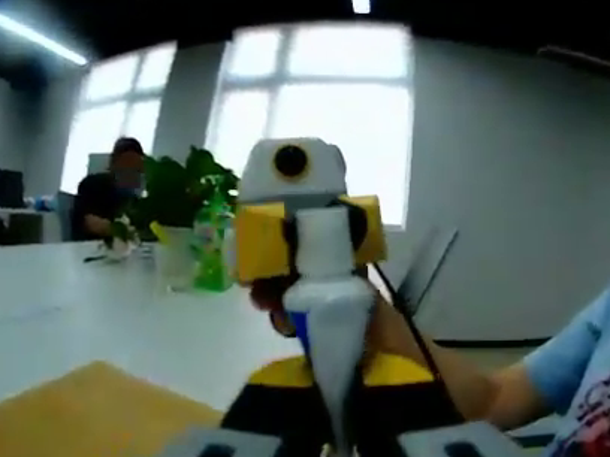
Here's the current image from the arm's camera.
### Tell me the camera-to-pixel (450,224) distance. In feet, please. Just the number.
7.2

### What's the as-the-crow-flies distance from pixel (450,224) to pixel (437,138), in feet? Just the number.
2.2

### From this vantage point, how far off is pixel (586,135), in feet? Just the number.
5.9

